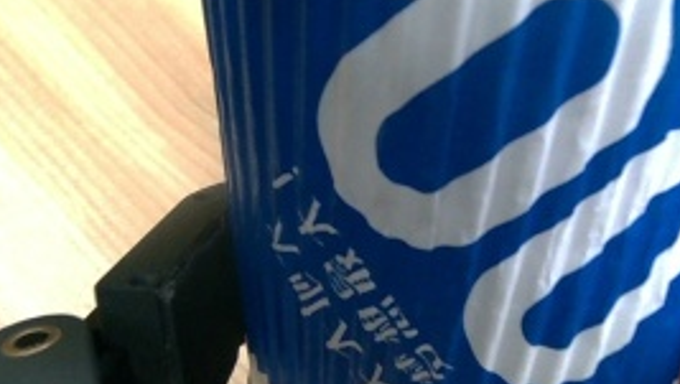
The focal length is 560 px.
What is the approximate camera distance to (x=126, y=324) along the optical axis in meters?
0.068

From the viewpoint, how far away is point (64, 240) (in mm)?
170

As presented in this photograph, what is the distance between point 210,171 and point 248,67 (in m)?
0.163

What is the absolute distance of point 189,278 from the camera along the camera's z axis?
0.233ft

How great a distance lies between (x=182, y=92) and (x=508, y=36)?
0.208 meters

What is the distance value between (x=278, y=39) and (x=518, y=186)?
2.6cm

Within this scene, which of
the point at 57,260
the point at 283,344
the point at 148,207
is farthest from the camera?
the point at 148,207

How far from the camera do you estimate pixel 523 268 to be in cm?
5.3

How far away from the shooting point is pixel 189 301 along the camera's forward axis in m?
0.071

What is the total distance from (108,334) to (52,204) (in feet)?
0.399

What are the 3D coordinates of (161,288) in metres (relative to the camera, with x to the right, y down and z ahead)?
(-0.020, 0.011, 0.067)

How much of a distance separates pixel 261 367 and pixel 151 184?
0.135 metres

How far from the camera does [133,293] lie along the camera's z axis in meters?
0.067

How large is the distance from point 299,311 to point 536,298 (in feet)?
0.086

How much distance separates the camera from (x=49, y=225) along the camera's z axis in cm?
17.1

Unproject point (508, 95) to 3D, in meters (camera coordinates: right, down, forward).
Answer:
(0.014, -0.008, 0.046)

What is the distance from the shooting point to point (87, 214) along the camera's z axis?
179 mm

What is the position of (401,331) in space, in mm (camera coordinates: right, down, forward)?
(7, 15, 58)

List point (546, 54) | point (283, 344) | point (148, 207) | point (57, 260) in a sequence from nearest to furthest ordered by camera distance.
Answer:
point (546, 54) < point (283, 344) < point (57, 260) < point (148, 207)

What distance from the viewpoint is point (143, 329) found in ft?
0.223

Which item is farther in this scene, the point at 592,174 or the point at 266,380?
the point at 266,380
